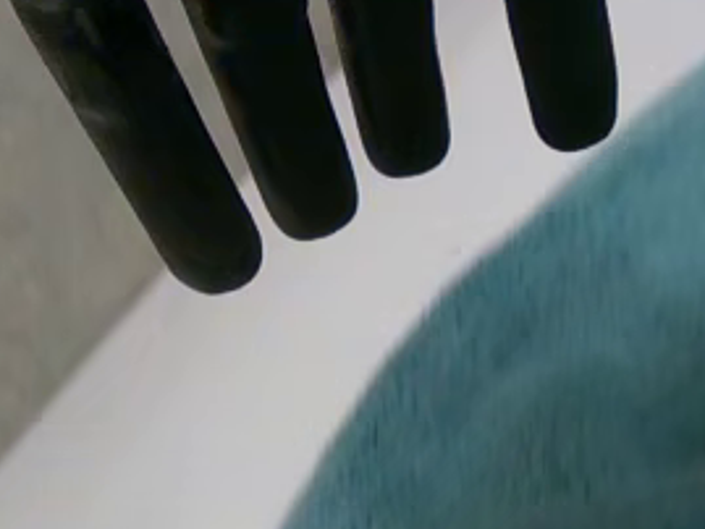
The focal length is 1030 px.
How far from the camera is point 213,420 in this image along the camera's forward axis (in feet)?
1.47

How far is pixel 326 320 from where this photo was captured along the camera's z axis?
43.6 cm

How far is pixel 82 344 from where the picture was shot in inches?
23.60

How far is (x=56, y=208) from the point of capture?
0.59m

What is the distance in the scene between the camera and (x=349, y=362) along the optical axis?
1.316 ft

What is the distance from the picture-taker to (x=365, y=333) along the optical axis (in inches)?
16.06

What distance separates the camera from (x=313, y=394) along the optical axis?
405 millimetres

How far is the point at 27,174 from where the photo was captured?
580 millimetres
